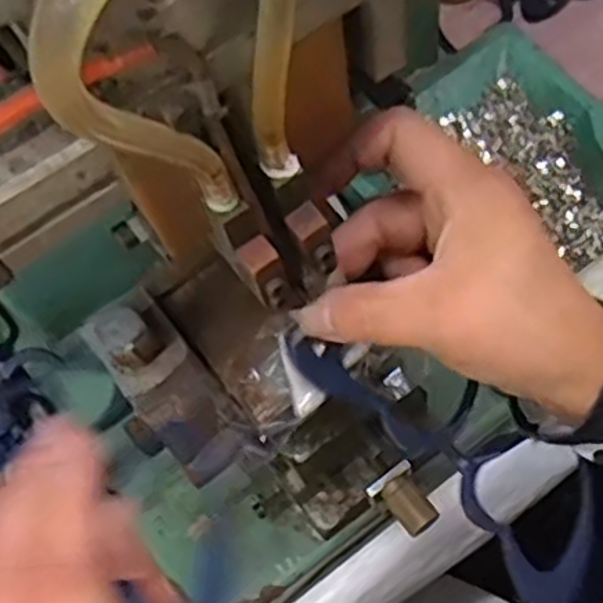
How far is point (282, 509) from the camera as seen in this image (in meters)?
0.431

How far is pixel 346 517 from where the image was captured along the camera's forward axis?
0.403m

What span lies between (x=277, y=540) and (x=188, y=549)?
4.6cm

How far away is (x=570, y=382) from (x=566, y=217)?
22.7cm

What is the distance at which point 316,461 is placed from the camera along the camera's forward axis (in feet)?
1.292

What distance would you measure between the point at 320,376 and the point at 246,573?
0.548 feet

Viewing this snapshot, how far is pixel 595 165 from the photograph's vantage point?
0.472m

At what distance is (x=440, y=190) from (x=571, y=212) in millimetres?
230

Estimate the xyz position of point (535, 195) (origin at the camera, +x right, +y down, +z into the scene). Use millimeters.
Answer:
(139, -62, 477)

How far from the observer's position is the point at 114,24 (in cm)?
19.1

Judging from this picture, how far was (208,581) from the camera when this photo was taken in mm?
419

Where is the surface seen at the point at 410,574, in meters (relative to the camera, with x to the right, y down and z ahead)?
(0.064, 0.160, 0.461)

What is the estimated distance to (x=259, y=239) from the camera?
0.816ft

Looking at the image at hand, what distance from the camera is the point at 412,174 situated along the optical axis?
275 mm

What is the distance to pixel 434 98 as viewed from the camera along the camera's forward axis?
0.507 meters

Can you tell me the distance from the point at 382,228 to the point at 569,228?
0.693 ft

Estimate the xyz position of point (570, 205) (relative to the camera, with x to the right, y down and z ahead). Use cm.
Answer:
(15.8, -5.6, 47.1)
